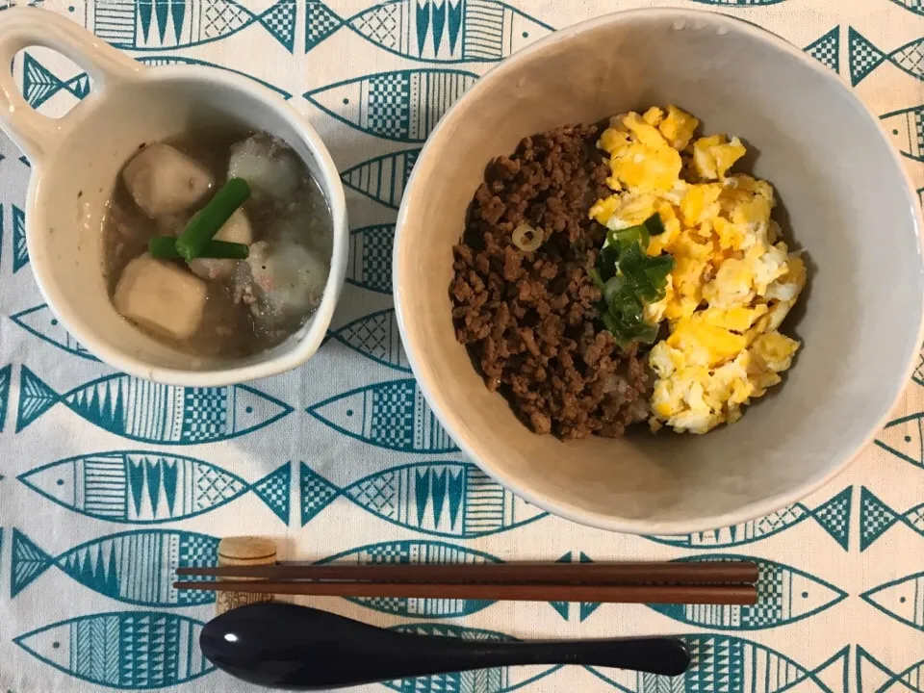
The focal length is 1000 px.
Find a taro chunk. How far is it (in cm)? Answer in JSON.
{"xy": [166, 180], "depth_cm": 36.6}
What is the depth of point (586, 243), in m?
0.368
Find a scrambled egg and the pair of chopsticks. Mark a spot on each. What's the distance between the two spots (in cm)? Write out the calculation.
Scrambled egg: at (705, 265), depth: about 36.7 cm
Pair of chopsticks: at (496, 580), depth: about 38.7 cm
Gap across the image: about 14.2 cm
Depth gap = 38.7 - 36.7 = 2.0 cm
Distance = sqrt(gap across the image^2 + depth gap^2) = sqrt(14.2^2 + 2.0^2) = 14.3 cm
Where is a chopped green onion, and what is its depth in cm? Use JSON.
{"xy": [208, 251], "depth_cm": 36.3}
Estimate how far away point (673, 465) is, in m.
0.362
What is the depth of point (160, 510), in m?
0.396
